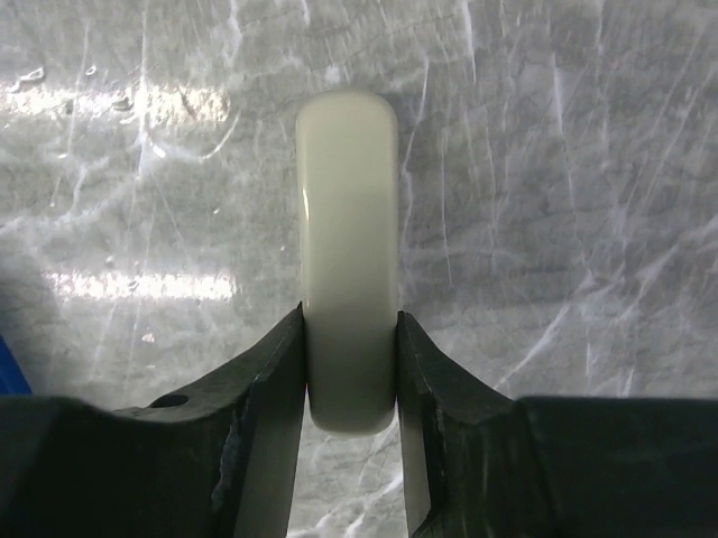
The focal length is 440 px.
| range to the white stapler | 12.7 cm |
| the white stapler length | 9.9 cm |
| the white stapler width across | 2.8 cm |
